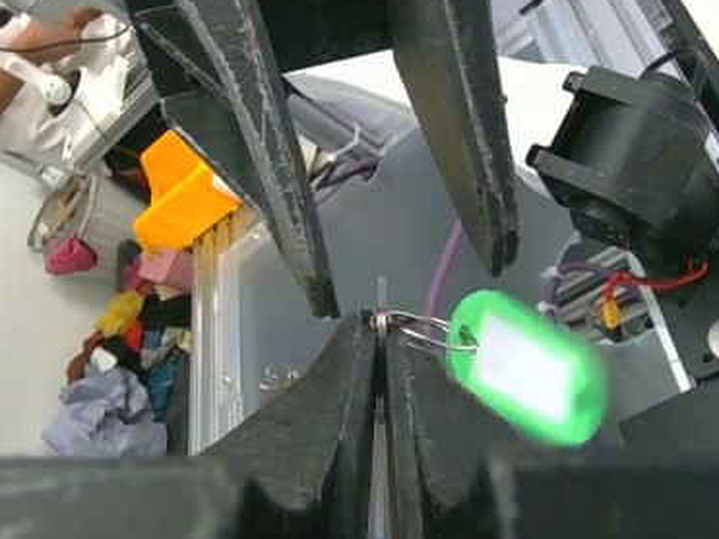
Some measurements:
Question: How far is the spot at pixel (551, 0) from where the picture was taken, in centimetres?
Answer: About 66.4 centimetres

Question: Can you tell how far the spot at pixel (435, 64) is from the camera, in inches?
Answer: About 5.3 inches

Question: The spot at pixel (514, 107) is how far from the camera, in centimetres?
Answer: About 43.3 centimetres

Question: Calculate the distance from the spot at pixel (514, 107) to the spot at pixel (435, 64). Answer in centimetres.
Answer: About 31.2 centimetres

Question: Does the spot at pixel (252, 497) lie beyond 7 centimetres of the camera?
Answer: No

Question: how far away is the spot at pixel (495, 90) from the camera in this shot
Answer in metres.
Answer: About 0.125 metres

